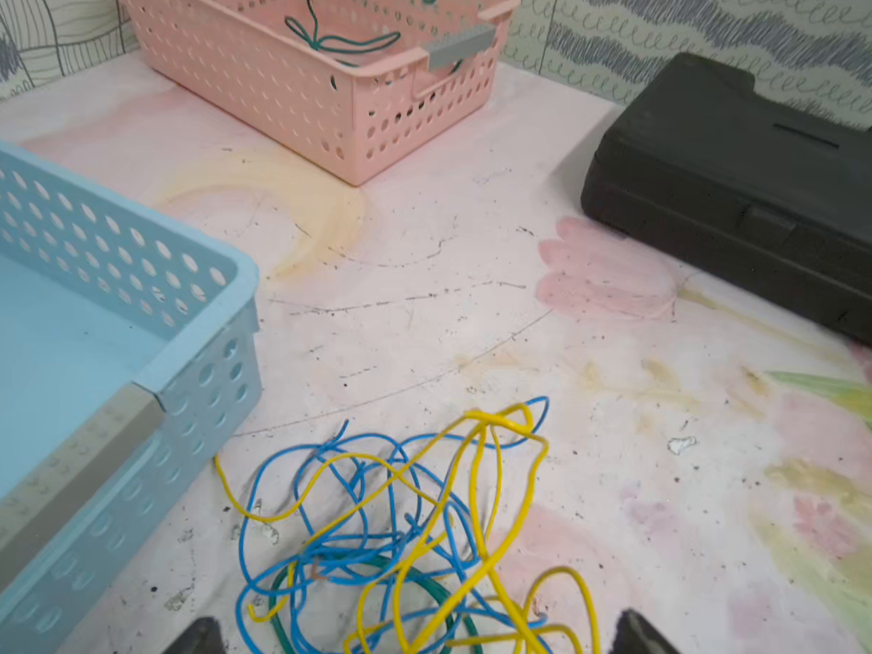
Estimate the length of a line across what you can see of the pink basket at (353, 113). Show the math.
Real size ≈ 30.4 cm
Edges: (155, 69), (494, 69)
Size in pixels = 494 - 155 = 339 px
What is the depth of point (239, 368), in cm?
21.4
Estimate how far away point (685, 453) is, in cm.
25.4
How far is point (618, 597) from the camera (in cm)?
20.8
